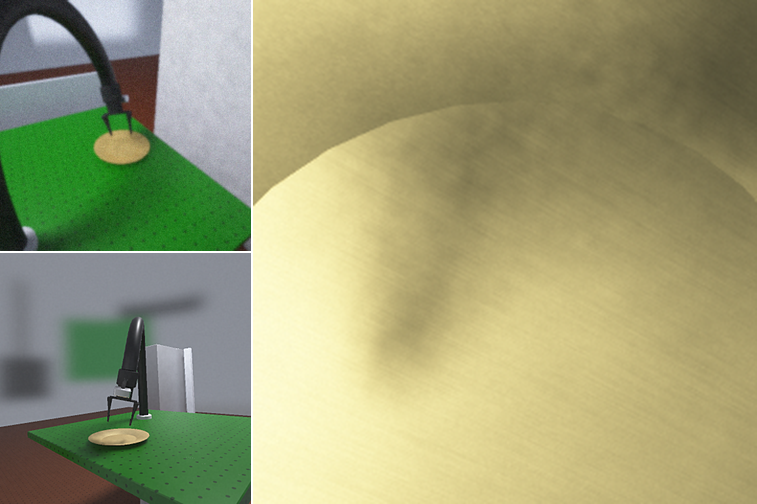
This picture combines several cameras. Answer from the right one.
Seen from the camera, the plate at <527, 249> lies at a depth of 16 cm.
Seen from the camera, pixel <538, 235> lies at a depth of 16 cm.
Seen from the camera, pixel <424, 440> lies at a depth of 17 cm.
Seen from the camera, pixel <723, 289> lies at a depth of 17 cm.
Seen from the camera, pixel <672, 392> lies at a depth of 17 cm.
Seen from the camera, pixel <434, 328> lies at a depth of 17 cm.
